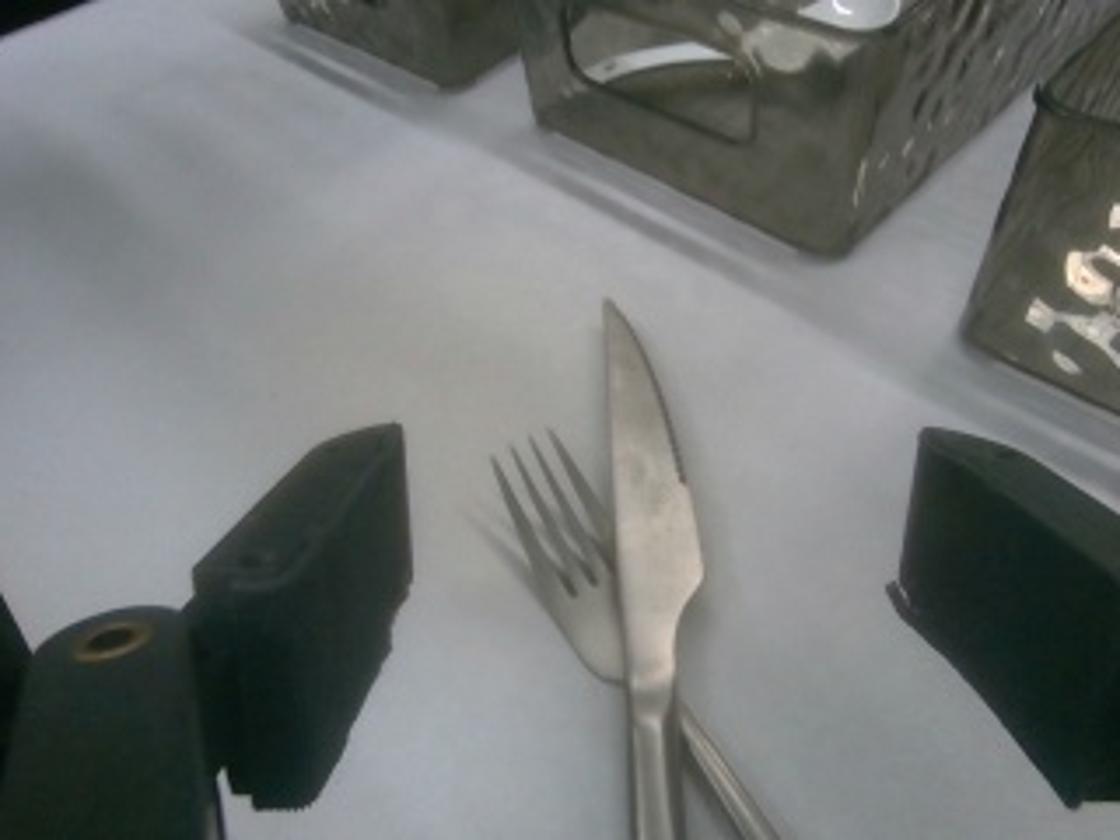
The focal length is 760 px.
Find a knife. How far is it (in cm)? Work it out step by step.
Pixel: (656, 544)
Endpoints: (621, 571), (701, 567)
Apparent size = sqrt((701 - 621)^2 + (571 - 567)^2) = 80 px
True size: about 1.9 cm
Depth = focal length * true size / apparent size = 760 * 1.9 / 80 = 18.1 cm
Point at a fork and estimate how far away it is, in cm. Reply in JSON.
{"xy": [568, 561], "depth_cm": 19.2}
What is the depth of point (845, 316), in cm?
23.7
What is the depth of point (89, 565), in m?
0.211
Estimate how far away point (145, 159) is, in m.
0.338
